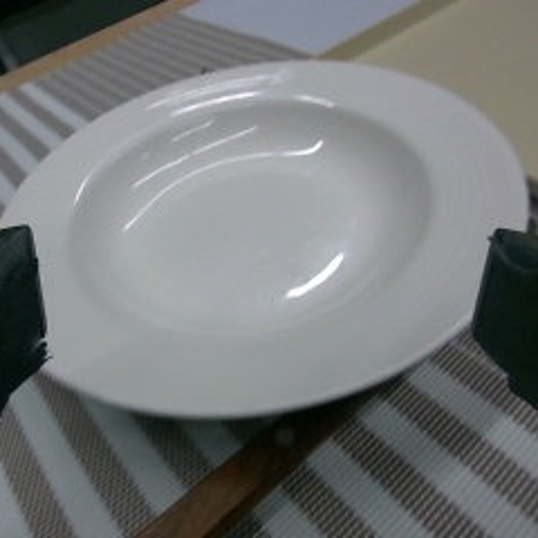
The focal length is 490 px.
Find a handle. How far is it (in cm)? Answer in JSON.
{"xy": [227, 485], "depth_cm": 14.9}
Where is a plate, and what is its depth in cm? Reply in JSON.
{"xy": [267, 225], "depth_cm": 22.2}
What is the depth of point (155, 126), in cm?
25.9
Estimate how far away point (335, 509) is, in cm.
14.1
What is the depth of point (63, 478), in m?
0.162
